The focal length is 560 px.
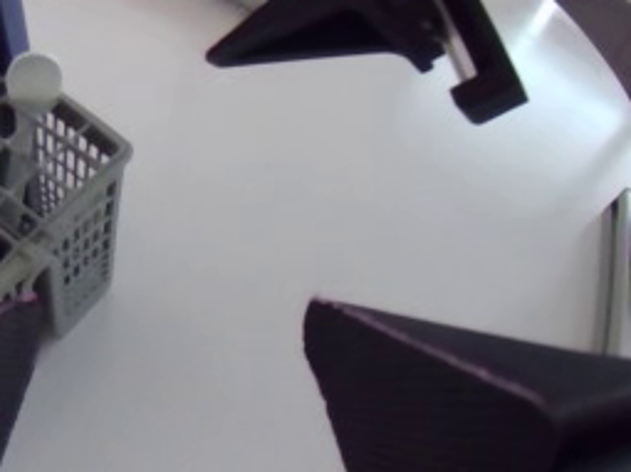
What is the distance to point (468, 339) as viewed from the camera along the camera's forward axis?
0.074 meters

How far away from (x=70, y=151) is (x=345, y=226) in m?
0.220

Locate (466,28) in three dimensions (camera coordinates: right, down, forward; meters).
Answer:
(0.046, -0.058, 0.152)

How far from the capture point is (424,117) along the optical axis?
0.488 m

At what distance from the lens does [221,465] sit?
0.277 meters

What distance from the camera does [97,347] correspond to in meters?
0.286

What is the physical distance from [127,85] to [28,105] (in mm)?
199

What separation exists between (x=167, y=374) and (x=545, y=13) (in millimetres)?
727

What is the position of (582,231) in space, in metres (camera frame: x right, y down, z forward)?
(0.251, 0.002, 0.481)

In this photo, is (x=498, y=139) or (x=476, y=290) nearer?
(x=476, y=290)

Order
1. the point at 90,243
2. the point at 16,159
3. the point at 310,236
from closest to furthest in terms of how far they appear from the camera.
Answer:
the point at 16,159 < the point at 90,243 < the point at 310,236

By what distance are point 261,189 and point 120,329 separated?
0.141 metres

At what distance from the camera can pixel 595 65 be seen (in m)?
0.693

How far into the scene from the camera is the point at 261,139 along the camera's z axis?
1.342 feet

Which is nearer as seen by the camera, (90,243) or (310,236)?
(90,243)

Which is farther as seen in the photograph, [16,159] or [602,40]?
[602,40]

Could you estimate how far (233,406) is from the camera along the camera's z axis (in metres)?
0.297

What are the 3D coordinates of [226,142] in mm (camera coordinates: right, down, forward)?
(-64, -68, 397)

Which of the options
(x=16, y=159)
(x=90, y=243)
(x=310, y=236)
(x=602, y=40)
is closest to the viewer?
(x=16, y=159)

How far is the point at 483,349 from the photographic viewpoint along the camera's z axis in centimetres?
7.0

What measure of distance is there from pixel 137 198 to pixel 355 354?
0.931ft

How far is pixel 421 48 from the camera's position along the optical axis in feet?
0.544

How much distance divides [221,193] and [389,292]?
0.131m
